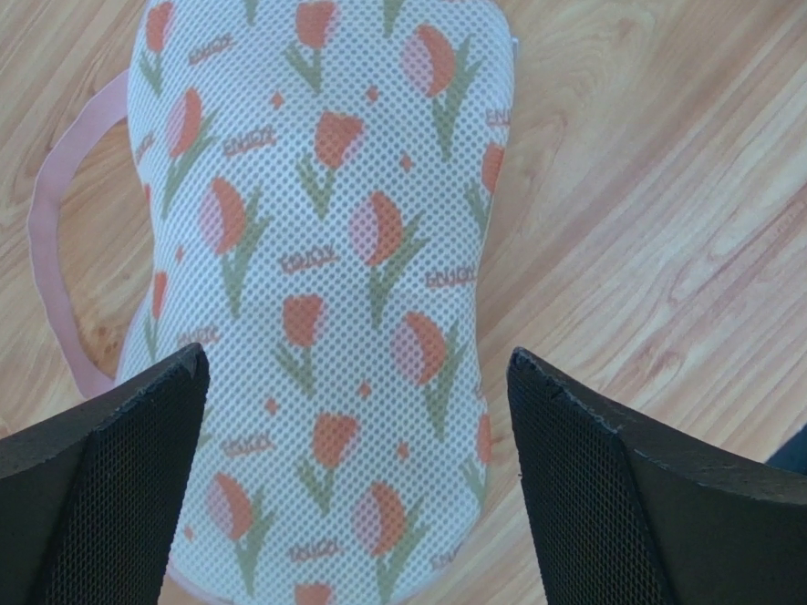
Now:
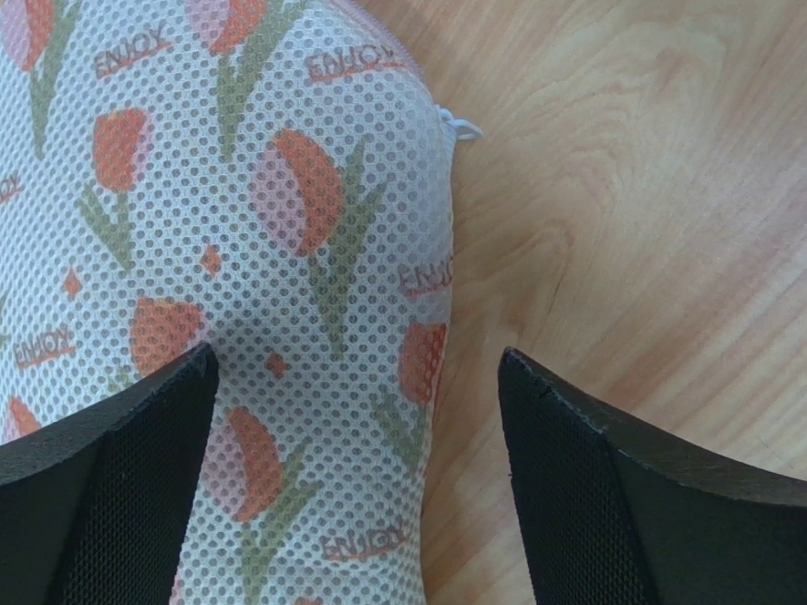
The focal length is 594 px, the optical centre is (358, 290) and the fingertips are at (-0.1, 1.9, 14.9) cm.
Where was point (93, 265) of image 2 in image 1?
[294, 89]
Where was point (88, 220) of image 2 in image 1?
[291, 63]
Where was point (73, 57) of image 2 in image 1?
out of view
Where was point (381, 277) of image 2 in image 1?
[475, 114]
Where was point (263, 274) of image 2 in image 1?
[404, 106]
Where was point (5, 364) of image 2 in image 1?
[211, 155]
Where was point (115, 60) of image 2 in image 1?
out of view
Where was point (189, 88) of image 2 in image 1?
out of view
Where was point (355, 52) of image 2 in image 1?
out of view
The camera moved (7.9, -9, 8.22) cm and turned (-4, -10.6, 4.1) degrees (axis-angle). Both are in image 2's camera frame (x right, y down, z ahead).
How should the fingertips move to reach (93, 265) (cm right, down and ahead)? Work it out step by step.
Same point in image 1: (294, 89)
Lens distortion: small
Without the rotation = (294, 89) rotated by (4, 10.6, -4.1) degrees = (388, 44)
Disparity in x = 388 − 93 = 295 px
Pixels from centre = 388 − 358 = 30 px
Depth = (focal length × move right − pixels from centre × move ahead) ÷ disparity = (594 × 7.9 − 30 × 8.22) ÷ 295 = (4692.6 − 246.6) ÷ 295 = 4446 ÷ 295 = 15.1 cm
Right of the camera = (x − centre x) × depth ÷ focal length = (93 − 358) × 15.1 ÷ 594 = -6.7 cm
Down from the camera = (y − centre y) × depth ÷ focal length = (265 − 290) × 15.1 ÷ 594 = -0.6 cm
From the fingertips = (right, down, depth) − fingertips = (-6.7, -0.6, 15.1) − (-0.1, 1.9, 14.9) = (-6.6, -2.5, 0.2) cm
Between the fingers? no
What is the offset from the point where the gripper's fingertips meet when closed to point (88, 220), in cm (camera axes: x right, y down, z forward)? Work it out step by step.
Same point in image 1: (291, 63)
Lens distortion: small
Without the rotation = (291, 63) rotated by (4, 10.6, -4.1) degrees = (383, 17)
Disparity in x = 383 − 88 = 295 px
Pixels from centre = 383 − 358 = 25 px
Depth = (focal length × move right − pixels from centre × move ahead) ÷ disparity = (594 × 7.9 − 25 × 8.22) ÷ 295 = (4692.6 − 205.5) ÷ 295 = 4487.1 ÷ 295 = 15.2 cm
Right of the camera = (x − centre x) × depth ÷ focal length = (88 − 358) × 15.2 ÷ 594 = -6.9 cm
Down from the camera = (y − centre y) × depth ÷ focal length = (220 − 290) × 15.2 ÷ 594 = -1.8 cm
From the fingertips = (right, down, depth) − fingertips = (-6.9, -1.8, 15.2) − (-0.1, 1.9, 14.9) = (-6.8, -3.7, 0.3) cm
Between the fingers? no
